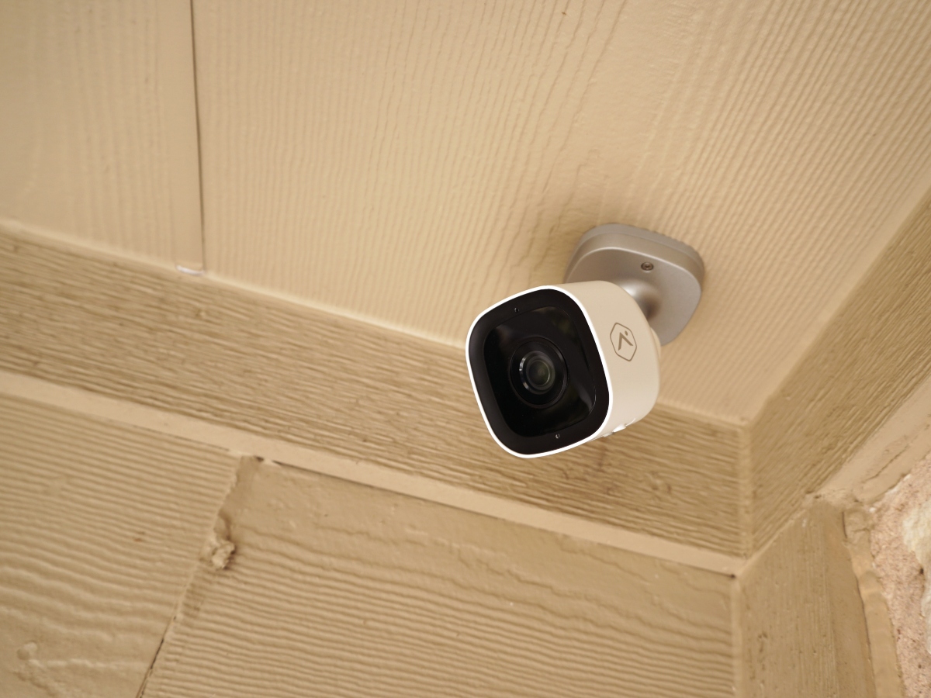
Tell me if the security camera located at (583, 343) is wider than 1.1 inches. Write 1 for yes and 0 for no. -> 1
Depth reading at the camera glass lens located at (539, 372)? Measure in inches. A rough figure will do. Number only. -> 14
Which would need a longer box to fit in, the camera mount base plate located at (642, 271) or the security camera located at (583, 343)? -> security camera
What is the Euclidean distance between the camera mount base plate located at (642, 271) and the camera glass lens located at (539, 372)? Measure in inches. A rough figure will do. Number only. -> 4
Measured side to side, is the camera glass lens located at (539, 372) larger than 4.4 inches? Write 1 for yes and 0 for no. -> 0
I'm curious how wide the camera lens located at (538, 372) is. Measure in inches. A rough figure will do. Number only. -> 1
